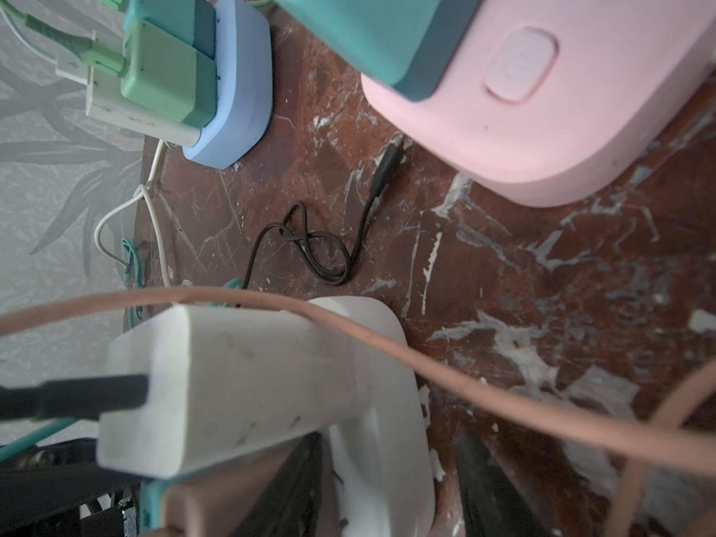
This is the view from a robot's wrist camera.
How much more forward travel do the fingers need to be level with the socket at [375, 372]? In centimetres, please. 2.0
